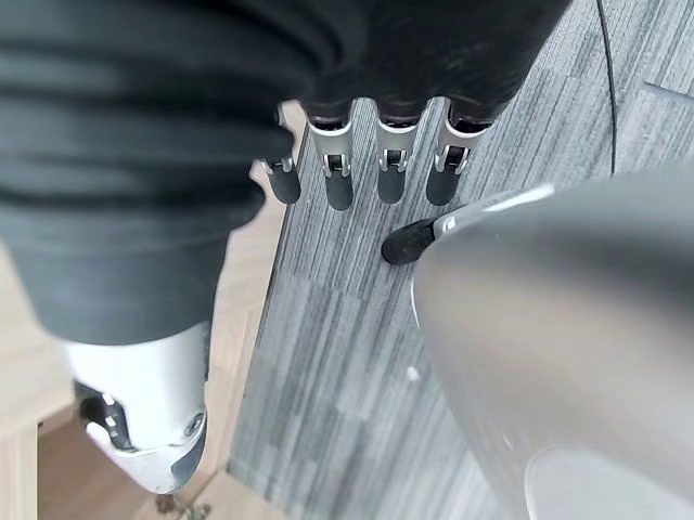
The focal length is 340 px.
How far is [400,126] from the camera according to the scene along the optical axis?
130 mm

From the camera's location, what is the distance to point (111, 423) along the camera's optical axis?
7.3 centimetres

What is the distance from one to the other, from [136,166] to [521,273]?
11.5 centimetres

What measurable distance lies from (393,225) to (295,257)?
0.640 feet

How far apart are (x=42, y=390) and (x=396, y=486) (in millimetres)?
686

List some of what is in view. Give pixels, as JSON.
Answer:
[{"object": "grey carpet", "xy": [325, 348]}]

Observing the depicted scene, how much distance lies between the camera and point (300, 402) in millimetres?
728

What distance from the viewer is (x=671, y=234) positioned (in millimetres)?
105

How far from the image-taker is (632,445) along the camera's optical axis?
0.092 metres

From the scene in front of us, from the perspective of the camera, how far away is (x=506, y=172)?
0.573 metres

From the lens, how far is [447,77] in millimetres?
76

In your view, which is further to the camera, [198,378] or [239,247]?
[239,247]

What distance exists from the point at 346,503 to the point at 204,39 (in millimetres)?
898

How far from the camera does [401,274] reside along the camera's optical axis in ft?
2.088

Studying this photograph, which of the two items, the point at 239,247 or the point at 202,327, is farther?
the point at 239,247

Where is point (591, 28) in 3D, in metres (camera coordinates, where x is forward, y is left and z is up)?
(0.512, -0.399, 0.377)

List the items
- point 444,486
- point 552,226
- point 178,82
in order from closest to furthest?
point 178,82 < point 552,226 < point 444,486

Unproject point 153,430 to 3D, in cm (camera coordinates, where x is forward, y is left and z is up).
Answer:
(7.9, 4.1, -3.6)
